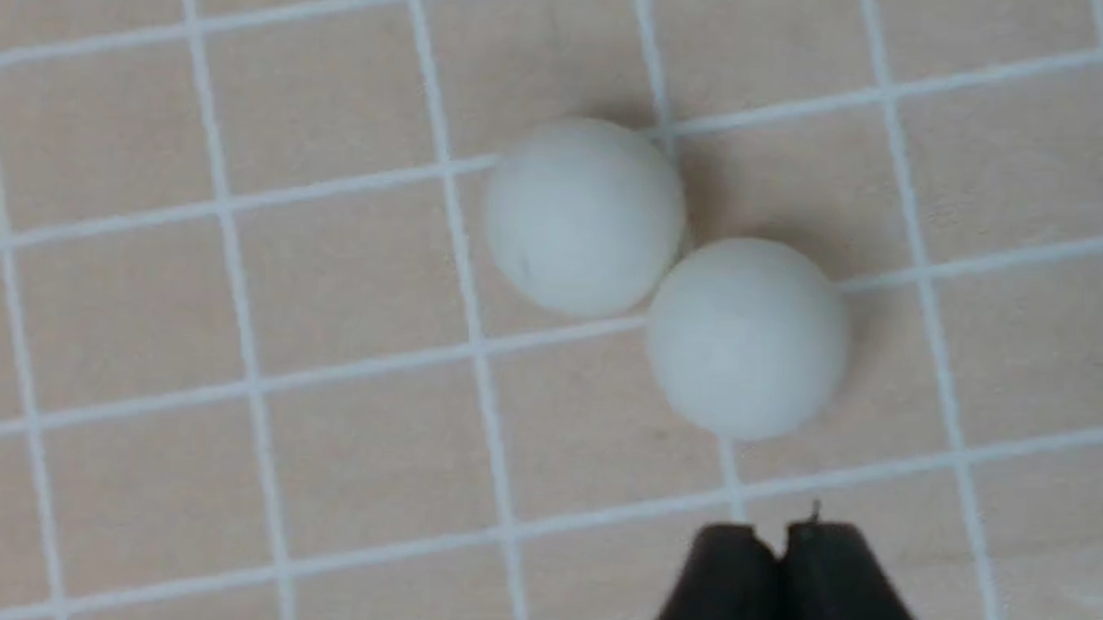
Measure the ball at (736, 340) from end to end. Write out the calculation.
True size ≈ 3.8 cm
Edges: (648, 340), (850, 340)
Size in the image = 850 − 648 = 202 px
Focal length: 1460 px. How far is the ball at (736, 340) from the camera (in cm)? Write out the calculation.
Distance = focal length × true size / size in the image = 1460 × 3.8 / 202 = 27.5 cm
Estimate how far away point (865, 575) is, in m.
0.104
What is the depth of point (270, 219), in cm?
30.9
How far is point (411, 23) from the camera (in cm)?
31.1
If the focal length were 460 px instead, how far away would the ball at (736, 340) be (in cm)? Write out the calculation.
Distance = focal length × true size / size in the image = 460 × 3.8 / 202 = 8.7 cm
